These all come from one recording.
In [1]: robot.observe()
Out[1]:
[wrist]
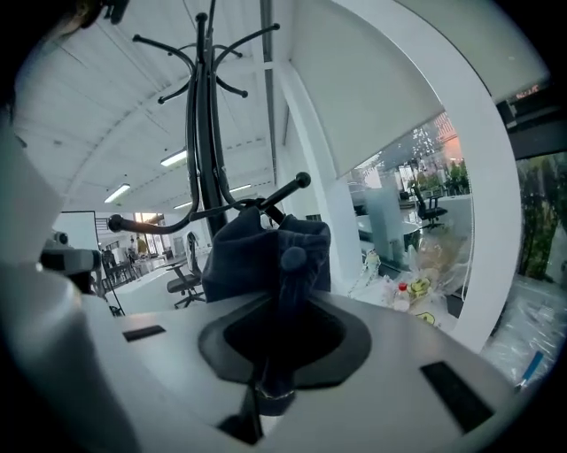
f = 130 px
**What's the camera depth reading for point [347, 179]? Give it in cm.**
about 92.5 cm

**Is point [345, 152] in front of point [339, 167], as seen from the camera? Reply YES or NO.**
YES

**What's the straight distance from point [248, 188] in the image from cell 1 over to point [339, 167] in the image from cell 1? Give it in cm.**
about 345.6 cm

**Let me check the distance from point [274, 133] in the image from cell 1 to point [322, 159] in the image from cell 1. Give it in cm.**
about 206.6 cm

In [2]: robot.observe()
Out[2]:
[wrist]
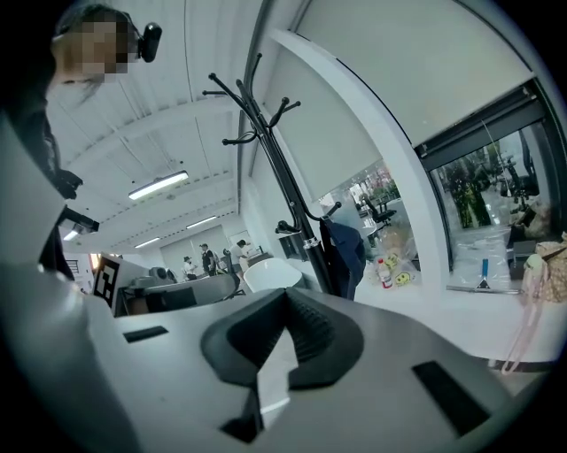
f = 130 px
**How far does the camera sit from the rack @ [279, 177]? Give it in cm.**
about 39.0 cm

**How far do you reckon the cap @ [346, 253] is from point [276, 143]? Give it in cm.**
about 40.6 cm

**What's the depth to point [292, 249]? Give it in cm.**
about 272.9 cm

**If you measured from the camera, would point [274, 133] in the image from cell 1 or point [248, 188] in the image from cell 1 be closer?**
point [274, 133] in the image from cell 1

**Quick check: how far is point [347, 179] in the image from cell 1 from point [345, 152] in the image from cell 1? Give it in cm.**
about 25.5 cm

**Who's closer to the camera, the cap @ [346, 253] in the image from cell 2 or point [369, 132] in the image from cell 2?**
the cap @ [346, 253] in the image from cell 2

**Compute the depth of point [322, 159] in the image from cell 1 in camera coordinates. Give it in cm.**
about 91.4 cm

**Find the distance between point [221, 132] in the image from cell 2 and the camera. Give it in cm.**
about 186.5 cm

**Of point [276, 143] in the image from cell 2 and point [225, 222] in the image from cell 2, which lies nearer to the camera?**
point [276, 143] in the image from cell 2

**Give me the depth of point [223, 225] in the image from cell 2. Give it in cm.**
about 395.0 cm

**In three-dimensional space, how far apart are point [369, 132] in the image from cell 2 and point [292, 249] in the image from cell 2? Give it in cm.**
about 246.8 cm

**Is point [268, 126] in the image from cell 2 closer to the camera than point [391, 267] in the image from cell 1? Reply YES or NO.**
YES

